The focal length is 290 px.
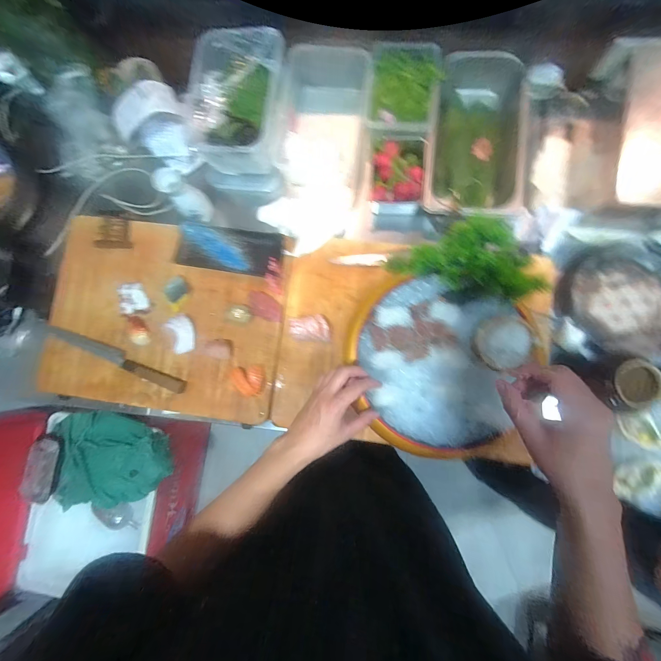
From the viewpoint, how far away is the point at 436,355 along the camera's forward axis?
45.7cm

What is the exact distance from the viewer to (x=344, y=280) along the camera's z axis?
0.557 meters

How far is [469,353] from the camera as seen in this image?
0.454m

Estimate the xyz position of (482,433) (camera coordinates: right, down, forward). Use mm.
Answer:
(242, 164, 456)

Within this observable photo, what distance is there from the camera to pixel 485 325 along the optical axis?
1.448 ft

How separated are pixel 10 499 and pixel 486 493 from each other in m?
1.807

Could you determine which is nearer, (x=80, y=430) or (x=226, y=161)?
(x=226, y=161)

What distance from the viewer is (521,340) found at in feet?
1.395

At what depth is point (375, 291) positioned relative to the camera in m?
0.547

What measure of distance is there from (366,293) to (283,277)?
0.164 m

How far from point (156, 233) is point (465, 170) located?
660 millimetres

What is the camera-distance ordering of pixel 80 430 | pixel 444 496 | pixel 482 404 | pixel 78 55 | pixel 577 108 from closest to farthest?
pixel 482 404
pixel 78 55
pixel 577 108
pixel 80 430
pixel 444 496

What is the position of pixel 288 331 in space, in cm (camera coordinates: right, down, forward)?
(-8.3, 0.2, 56.3)

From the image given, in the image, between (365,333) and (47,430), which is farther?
(47,430)

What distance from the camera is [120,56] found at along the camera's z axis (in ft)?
1.904

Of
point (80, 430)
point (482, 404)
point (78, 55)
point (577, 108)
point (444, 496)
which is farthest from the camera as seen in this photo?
point (444, 496)

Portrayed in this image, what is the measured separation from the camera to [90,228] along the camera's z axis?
59.8 cm

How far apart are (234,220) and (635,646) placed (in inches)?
33.03

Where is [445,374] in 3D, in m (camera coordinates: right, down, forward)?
(0.184, 0.070, 0.459)

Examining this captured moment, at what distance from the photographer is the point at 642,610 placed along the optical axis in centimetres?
49.5

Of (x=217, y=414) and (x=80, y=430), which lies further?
(x=80, y=430)

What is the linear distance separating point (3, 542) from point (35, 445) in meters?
0.359

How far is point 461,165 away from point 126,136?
688mm
